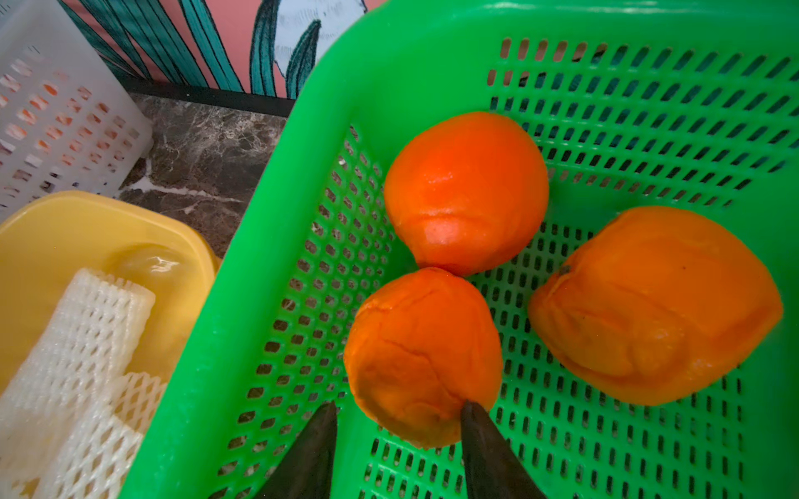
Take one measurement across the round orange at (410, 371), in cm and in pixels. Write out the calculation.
True span ~ 6.0 cm
Endpoints: (367, 415), (483, 298)
Apparent span = sqrt((483 - 367)**2 + (415 - 298)**2) = 165 px
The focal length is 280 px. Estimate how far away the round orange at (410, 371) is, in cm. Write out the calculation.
Distance from the camera = focal length * true span / apparent span = 280 * 6.0 / 165 = 10.2 cm
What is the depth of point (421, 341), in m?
0.10
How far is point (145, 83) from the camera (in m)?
0.31
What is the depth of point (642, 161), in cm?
14.2
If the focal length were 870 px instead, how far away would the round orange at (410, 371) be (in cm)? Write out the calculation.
Distance from the camera = focal length * true span / apparent span = 870 * 6.0 / 165 = 31.6 cm
